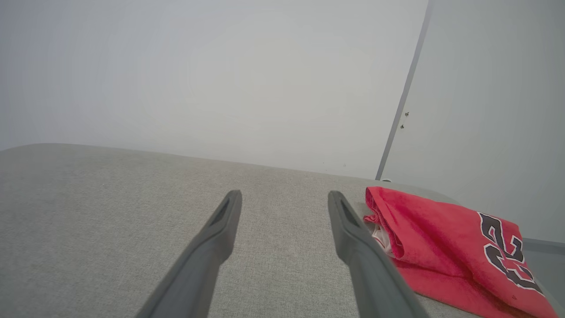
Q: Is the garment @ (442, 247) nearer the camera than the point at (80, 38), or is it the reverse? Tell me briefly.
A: The garment @ (442, 247) is in front.
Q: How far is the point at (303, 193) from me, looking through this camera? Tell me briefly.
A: Roughly 15.0 in from the viewpoint.
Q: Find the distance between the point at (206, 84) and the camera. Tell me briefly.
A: The camera is 24.2 in from the point at (206, 84).
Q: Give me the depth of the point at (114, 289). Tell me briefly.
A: 8.0 in or so.
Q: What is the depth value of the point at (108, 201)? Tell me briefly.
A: Close to 12.4 in.
